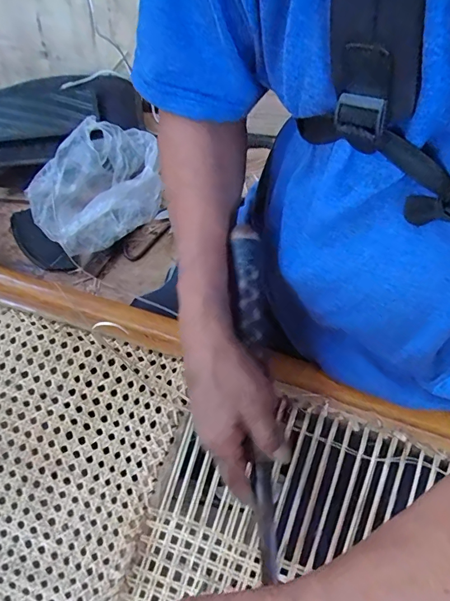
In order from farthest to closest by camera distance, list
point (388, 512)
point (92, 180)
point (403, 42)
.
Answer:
1. point (92, 180)
2. point (388, 512)
3. point (403, 42)

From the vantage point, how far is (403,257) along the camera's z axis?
0.916ft

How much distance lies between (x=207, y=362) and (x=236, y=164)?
176 mm

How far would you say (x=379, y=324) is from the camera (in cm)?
30.9

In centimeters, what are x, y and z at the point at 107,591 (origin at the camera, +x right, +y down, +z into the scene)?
(-10.6, 26.3, 36.9)

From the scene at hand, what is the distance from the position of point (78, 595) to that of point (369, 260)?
0.39m

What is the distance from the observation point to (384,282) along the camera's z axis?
292mm

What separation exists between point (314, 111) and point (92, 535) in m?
0.40

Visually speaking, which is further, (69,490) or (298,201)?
(69,490)

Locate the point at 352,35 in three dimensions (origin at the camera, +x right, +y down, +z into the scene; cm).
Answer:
(6.4, -13.4, 20.7)

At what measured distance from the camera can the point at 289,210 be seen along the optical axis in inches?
13.25

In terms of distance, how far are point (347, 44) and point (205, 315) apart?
0.18 m

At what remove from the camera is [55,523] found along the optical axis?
38.3 centimetres

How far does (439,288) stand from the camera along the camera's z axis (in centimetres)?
27.0

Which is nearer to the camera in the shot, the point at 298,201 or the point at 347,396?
the point at 298,201

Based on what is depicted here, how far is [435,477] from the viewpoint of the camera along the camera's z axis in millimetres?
357

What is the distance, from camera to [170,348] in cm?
40.3

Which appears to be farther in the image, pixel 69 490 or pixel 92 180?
pixel 92 180

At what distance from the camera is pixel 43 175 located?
54.6cm

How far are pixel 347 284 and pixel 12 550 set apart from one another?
387mm

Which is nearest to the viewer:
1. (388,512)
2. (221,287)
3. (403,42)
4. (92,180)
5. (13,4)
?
(403,42)

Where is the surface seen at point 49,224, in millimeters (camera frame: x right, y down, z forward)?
(-220, -95, 511)

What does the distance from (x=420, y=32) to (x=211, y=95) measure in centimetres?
17.0
